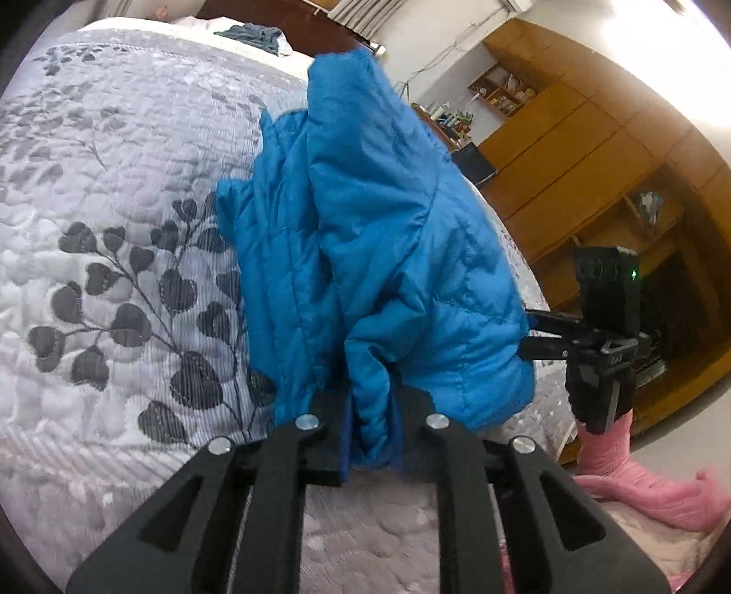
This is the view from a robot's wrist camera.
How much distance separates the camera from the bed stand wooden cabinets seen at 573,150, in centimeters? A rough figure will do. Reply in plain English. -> From the lens, the bed stand wooden cabinets seen at 573,150 is about 146 cm away.
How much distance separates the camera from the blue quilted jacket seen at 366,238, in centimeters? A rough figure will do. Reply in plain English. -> From the lens, the blue quilted jacket seen at 366,238 is about 12 cm away.
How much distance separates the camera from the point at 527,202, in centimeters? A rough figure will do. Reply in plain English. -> From the lens, the point at 527,202 is about 178 cm away.
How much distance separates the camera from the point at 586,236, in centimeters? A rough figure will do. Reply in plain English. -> From the lens, the point at 586,236 is about 154 cm away.
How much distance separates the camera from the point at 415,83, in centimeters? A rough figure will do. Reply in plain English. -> From the lens, the point at 415,83 is about 262 cm away.
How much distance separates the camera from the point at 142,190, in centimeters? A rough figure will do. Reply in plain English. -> From the lens, the point at 142,190 is about 14 cm away.
